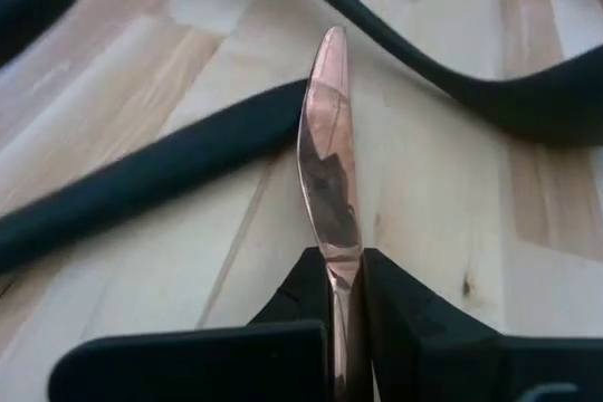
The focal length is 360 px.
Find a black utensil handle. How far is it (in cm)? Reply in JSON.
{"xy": [250, 128], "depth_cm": 12.5}
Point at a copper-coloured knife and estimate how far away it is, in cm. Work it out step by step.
Position in the image: (325, 141)
Endpoints: (310, 216), (356, 213)
Size in pixels = √((356 - 310)² + (216 - 213)²) = 46 px
Real size ≈ 1.4 cm
Distance = focal length × real size / size in pixels = 360 × 1.4 / 46 = 11.0 cm
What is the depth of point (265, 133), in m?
0.126
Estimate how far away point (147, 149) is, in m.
0.116
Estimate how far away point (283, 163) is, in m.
0.129
